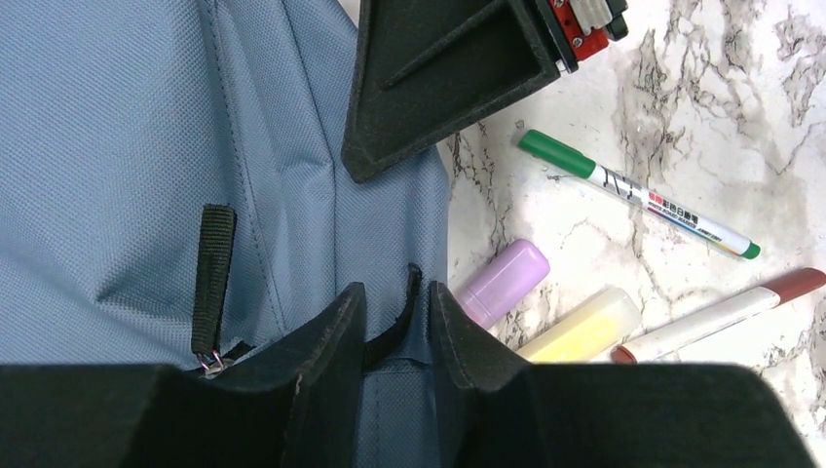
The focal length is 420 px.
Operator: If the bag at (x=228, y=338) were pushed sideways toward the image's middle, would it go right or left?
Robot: Right.
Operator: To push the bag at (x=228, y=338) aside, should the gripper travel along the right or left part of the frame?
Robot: Left.
